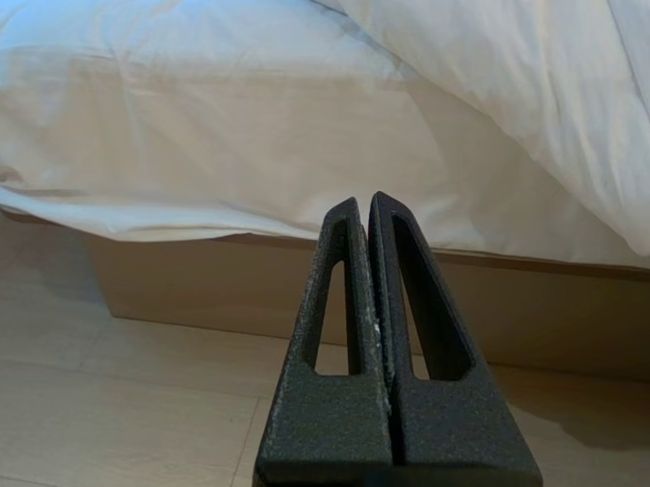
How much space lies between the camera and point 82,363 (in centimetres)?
95.3

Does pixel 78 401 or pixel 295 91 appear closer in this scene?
pixel 295 91

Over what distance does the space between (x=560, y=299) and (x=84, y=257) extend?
0.965 meters

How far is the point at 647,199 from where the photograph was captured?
0.427 metres

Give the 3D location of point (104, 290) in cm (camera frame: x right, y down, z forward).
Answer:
(-41.2, 8.8, 98.8)

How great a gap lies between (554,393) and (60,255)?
103.6cm

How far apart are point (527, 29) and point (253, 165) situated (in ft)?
1.147

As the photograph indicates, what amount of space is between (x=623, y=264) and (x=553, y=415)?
1.036 ft

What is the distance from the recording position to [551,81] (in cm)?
47.1

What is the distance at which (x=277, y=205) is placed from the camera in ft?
2.295

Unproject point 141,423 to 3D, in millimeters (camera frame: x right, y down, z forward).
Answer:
(-296, 292, 857)

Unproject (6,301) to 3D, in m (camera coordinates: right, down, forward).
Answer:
(-0.653, 0.118, 1.076)

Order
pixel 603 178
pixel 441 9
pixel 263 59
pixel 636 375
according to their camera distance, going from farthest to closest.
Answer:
pixel 636 375, pixel 263 59, pixel 441 9, pixel 603 178

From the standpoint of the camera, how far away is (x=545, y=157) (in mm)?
486

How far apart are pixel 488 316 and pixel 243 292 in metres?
0.409

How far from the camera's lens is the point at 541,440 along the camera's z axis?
2.678 feet

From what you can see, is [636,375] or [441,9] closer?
[441,9]

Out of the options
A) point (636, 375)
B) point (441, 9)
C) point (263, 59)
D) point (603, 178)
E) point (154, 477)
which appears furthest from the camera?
point (636, 375)

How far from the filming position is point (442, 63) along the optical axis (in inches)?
20.81

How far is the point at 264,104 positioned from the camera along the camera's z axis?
0.632 metres

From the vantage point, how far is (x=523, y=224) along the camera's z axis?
0.651 metres

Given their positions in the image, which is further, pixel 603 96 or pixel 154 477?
pixel 154 477

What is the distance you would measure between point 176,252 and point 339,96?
0.418 meters
